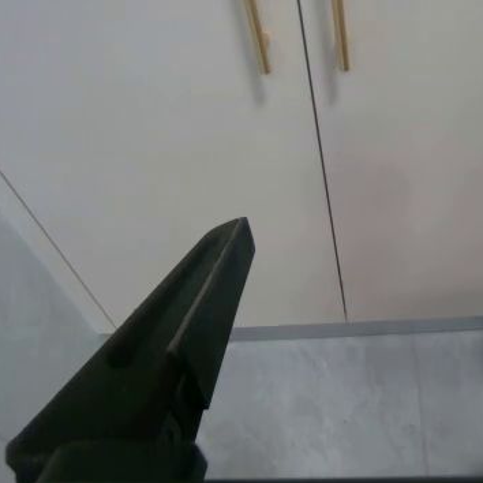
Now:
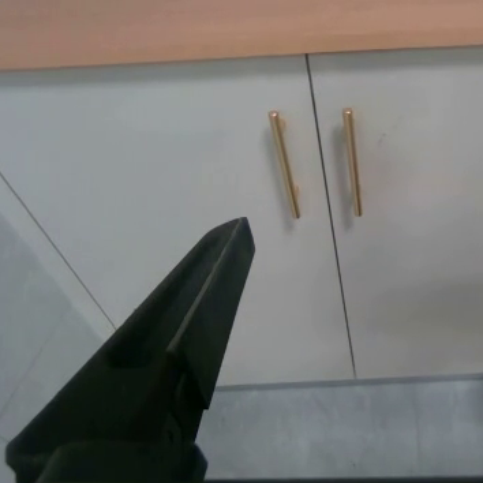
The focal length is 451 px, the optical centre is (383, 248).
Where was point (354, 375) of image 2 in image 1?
[345, 319]
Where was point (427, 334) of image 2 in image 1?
[430, 264]
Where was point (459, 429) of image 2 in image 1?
[466, 382]
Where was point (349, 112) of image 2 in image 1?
out of view
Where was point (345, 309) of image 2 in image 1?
[333, 224]
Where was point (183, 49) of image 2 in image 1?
out of view
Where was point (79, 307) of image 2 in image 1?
[7, 212]
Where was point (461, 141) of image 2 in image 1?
out of view
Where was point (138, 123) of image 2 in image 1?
out of view
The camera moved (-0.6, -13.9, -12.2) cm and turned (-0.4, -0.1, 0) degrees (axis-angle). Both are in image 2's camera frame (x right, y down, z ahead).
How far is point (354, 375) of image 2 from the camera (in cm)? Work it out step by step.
Match in image 1: (345, 319)
Lens distortion: small
Without the rotation = (345, 319) rotated by (0.4, 0.1, 0) degrees = (346, 316)
Disparity in y = 316 - 375 = -59 px
Pixels from centre = 316 - 248 = 68 px
Depth = (focal length * move down - pixels from centre * move ahead) / disparity = (451 * (-13.9) - 68 * (-12.2)) / (-59) = (-6268.9 - (-829.6)) / (-59) = -5439.3 / (-59) = 92.2 cm
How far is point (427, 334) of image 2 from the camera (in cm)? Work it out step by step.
Match in image 1: (430, 264)
Lens distortion: small
Without the rotation = (430, 264) rotated by (0.4, 0.1, 0) degrees = (431, 261)
Disparity in y = 261 - 334 = -73 px
Pixels from centre = 261 - 248 = 13 px
Depth = (focal length * move down - pixels from centre * move ahead) / disparity = (451 * (-13.9) - 13 * (-12.2)) / (-73) = (-6268.9 - (-158.6)) / (-73) = -6110.3 / (-73) = 83.7 cm
